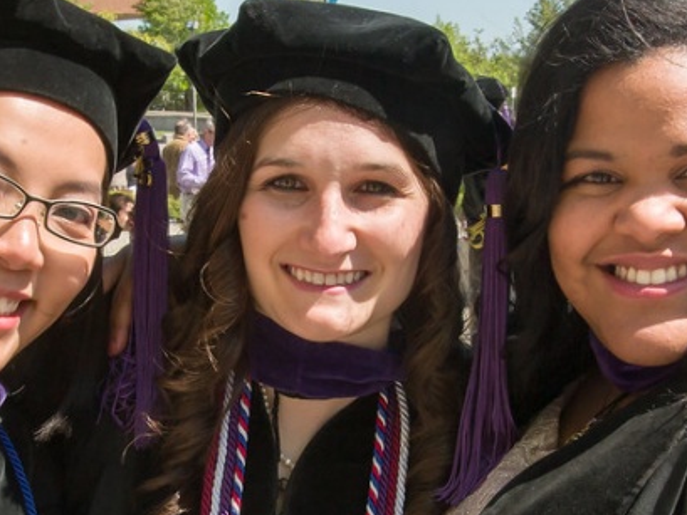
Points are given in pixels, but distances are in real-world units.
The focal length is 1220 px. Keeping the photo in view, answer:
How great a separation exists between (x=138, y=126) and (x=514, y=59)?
78 centimetres

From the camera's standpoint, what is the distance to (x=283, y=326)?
219cm

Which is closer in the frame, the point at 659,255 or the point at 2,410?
the point at 659,255

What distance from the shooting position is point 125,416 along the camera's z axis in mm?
2274

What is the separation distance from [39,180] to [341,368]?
64 centimetres

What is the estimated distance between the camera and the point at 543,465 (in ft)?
5.95

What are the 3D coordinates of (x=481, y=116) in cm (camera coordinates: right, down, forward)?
(24, -25, 219)

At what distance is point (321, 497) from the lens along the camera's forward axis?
220 centimetres

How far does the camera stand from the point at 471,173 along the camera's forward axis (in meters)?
2.28

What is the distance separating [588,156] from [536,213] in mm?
160

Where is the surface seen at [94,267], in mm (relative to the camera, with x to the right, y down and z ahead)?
(-457, 19, 2228)

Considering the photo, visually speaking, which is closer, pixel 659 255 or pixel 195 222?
pixel 659 255

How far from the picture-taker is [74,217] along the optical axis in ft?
6.38

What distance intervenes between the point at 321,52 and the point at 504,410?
691 mm

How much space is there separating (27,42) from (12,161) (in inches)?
8.6

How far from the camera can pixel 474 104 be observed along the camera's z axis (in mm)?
2175

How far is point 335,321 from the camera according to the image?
6.86 feet

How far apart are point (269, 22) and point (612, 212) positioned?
0.70 metres

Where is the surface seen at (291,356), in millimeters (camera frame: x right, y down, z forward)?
(-94, 178, 2189)

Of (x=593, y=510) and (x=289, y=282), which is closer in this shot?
(x=593, y=510)

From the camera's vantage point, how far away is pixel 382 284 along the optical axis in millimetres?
2130
